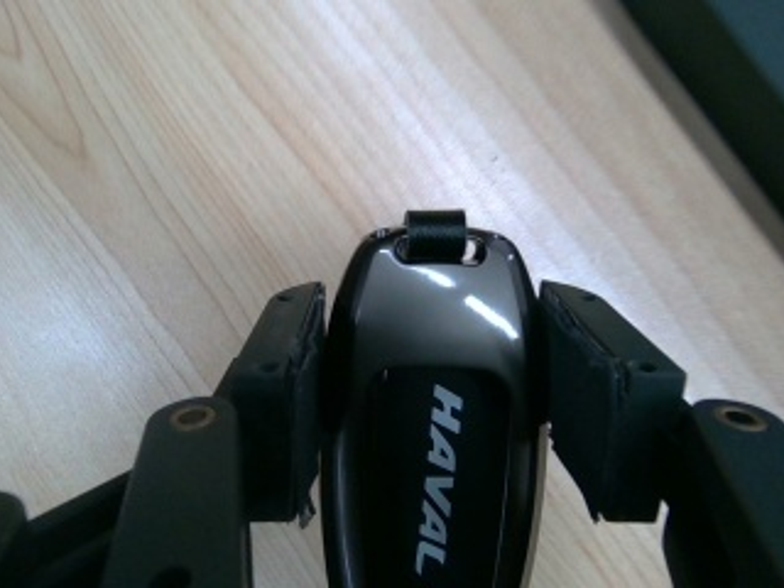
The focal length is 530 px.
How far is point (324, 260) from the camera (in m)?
0.168
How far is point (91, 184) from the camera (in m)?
0.170
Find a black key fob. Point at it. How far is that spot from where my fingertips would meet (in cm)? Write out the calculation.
Where the fingertips would meet: at (428, 324), depth ~ 11.2 cm
Black key fob: at (432, 410), depth ~ 7.8 cm
Forward = object depth - fingertip depth = 7.8 - 11.2 = -3.4 cm
Right of the fingertips ~ -0.2 cm
Down from the fingertips ~ 1.1 cm
Distance = sqrt(forward**2 + right**2 + down**2) = sqrt((-3.4)**2 + (-0.2)**2 + 1.1**2) = 3.6 cm
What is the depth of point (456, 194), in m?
0.167
